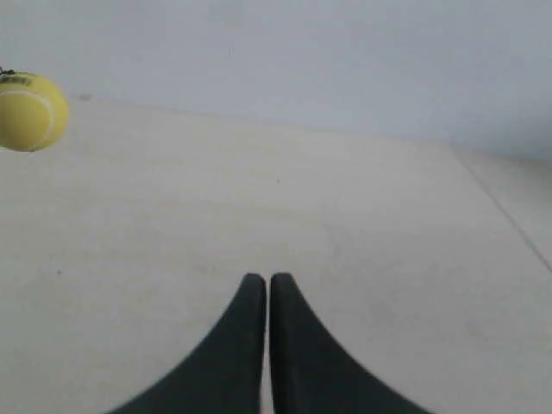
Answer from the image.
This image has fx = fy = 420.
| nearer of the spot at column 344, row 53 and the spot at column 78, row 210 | The spot at column 78, row 210. |
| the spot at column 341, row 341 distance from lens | 13.6 in. |
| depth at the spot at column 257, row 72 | 24.9 in. |
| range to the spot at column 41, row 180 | 18.5 in. |
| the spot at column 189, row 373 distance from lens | 2.7 in. |
